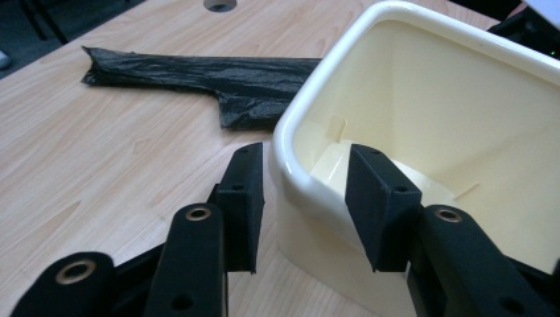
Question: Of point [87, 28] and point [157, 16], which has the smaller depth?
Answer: Point [157, 16]

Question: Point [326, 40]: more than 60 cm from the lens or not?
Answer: No

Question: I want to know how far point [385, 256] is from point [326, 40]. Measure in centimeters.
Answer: 37.2 cm

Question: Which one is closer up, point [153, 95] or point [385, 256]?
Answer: Point [385, 256]

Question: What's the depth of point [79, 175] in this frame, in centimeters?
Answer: 27.1 cm

